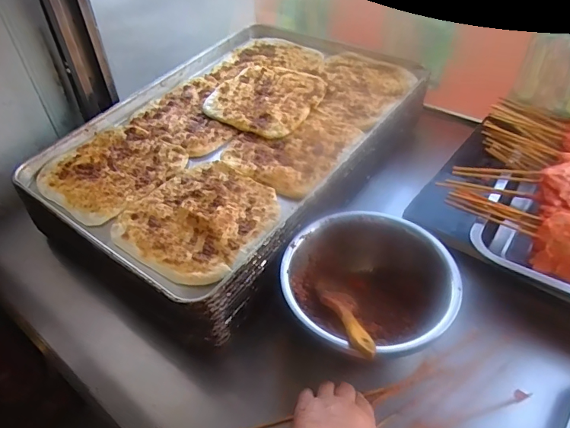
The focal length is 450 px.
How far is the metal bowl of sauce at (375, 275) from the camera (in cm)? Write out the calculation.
Endpoints: (279, 283), (462, 283)
True size ~ 21.9 cm
Apparent size = 462 - 279 = 183 px
Depth = focal length * true size / apparent size = 450 * 21.9 / 183 = 53.9 cm
